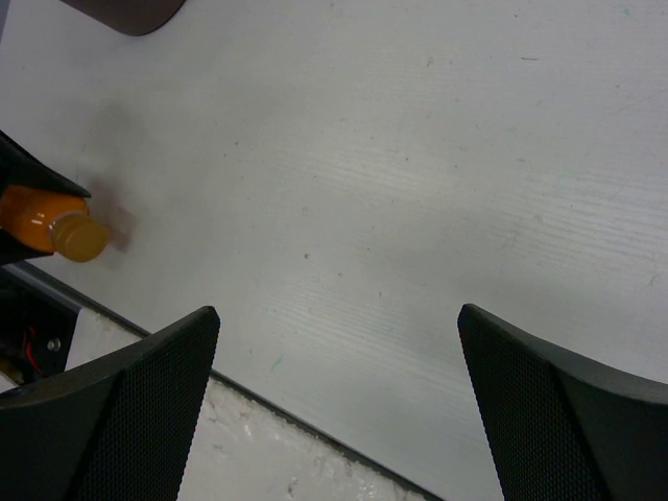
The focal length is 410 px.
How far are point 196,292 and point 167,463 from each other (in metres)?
0.264

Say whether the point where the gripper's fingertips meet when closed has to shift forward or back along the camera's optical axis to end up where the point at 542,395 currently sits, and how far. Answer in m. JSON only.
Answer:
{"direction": "back", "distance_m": 0.060}

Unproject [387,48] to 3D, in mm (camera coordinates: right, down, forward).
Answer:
(32, -149, 291)

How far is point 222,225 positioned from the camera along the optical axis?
0.348 meters

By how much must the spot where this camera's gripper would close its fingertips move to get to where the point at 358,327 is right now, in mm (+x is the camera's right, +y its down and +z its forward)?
(12, 30, 133)

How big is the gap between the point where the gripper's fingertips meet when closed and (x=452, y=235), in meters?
0.134

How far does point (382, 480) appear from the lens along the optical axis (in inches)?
10.31

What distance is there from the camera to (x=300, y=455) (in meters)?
0.288

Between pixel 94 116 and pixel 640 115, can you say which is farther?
pixel 94 116

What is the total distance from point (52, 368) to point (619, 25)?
1.799ft

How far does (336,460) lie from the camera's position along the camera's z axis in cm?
27.6

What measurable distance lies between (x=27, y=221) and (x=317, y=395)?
276 mm

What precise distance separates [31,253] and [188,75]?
0.708ft

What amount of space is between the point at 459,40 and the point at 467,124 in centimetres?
5.9

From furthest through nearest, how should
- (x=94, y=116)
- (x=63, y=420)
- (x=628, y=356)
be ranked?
1. (x=94, y=116)
2. (x=628, y=356)
3. (x=63, y=420)

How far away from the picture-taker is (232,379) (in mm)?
329

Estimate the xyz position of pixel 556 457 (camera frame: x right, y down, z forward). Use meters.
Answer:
(0.044, 0.041, 0.084)

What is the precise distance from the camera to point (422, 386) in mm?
259

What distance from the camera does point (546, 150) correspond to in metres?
0.238

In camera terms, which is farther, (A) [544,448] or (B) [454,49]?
(B) [454,49]

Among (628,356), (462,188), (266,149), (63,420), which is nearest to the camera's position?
(63,420)

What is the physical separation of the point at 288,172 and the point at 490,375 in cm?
24.1

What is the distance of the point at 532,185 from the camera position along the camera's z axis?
0.240 metres

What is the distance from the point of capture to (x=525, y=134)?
9.60 inches

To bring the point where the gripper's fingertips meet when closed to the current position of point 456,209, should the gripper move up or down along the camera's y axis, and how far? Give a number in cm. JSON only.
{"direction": "up", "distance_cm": 4.8}

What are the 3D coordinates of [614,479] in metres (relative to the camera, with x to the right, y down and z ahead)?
(0.046, 0.037, 0.068)

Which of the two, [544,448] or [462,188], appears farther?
[462,188]
